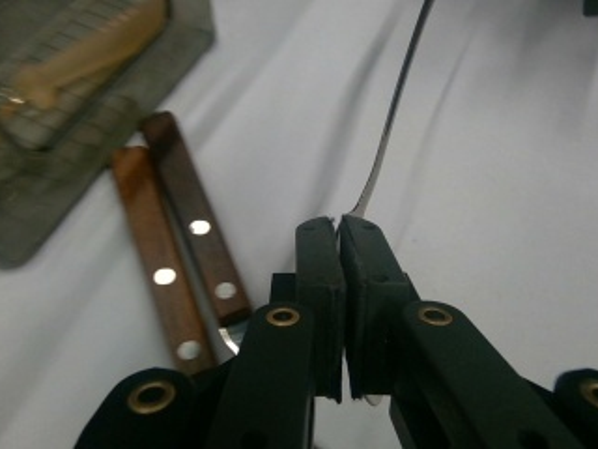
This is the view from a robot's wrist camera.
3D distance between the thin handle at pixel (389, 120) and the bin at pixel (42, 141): 143 millimeters.
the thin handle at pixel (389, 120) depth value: 192 millimeters.
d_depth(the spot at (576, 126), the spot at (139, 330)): 49 millimeters.
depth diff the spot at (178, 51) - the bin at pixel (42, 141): 48 millimeters.
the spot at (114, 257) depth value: 157 millimeters.
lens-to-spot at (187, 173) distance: 162 millimeters.
